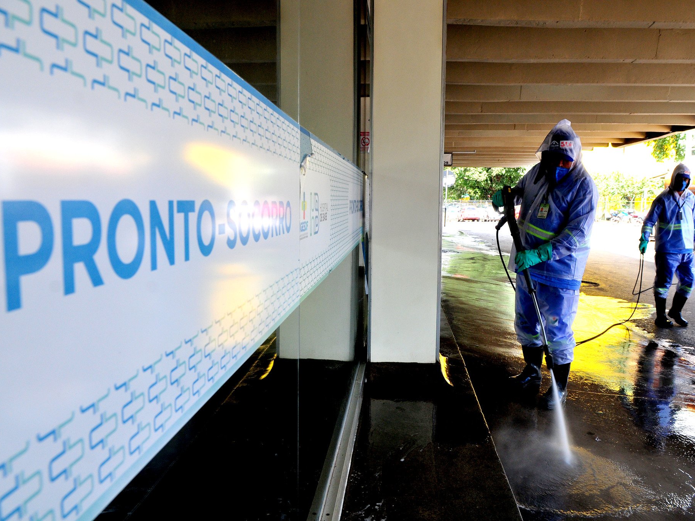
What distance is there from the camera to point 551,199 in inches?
148

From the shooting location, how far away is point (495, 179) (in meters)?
40.0

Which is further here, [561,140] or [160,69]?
[561,140]

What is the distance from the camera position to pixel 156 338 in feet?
2.09

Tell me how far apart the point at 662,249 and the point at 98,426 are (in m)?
7.07

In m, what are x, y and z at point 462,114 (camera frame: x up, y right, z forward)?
(3.56, 2.80, 11.60)

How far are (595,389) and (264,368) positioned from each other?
11.9 ft

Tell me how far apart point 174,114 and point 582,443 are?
3.36 meters

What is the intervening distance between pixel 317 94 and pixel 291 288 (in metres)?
2.17

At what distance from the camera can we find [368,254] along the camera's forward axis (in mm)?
4345

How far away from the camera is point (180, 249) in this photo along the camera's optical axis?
688 millimetres

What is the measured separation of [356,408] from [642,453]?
1.88m

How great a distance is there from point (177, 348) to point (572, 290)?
3.61 m

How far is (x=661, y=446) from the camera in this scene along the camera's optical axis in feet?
10.2

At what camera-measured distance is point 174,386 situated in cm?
71

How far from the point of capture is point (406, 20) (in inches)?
158

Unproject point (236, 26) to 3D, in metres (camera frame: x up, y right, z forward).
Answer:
(0.54, -0.26, 1.12)

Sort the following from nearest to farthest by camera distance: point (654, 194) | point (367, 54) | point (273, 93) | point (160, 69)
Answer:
point (160, 69) < point (273, 93) < point (367, 54) < point (654, 194)

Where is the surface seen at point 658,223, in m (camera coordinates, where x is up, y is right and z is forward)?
(0.49, 4.05, 6.15)

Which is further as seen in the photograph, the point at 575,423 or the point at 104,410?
the point at 575,423

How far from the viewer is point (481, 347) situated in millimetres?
5134

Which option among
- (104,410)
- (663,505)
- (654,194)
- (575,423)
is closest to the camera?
(104,410)

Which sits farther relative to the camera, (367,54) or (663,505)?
(367,54)
